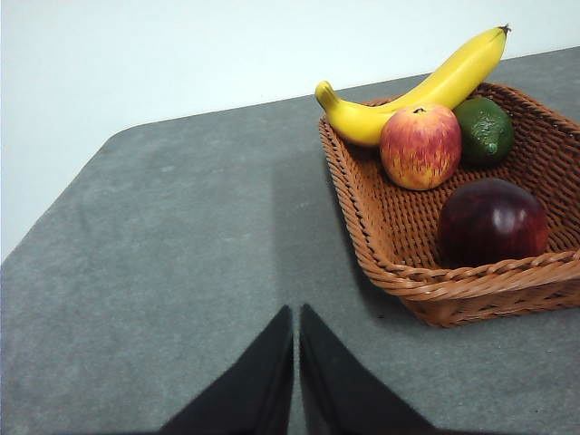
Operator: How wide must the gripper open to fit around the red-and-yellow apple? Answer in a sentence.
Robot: Side to side, the width of the red-and-yellow apple is about 68 mm.
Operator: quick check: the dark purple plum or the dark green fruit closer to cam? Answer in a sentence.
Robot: Of the dark purple plum and the dark green fruit, the one in front from the camera's view is the dark purple plum.
